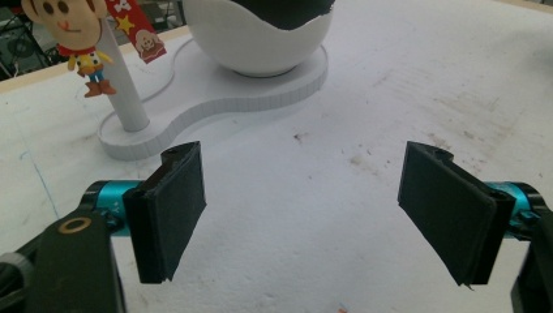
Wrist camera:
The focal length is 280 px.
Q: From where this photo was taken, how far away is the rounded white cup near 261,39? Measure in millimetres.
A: 222
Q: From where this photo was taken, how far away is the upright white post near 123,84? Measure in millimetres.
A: 198
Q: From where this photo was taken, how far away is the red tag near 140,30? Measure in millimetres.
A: 177
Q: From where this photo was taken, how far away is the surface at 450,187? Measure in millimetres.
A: 80
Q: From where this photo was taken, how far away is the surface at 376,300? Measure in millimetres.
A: 148
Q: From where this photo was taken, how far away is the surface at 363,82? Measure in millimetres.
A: 293
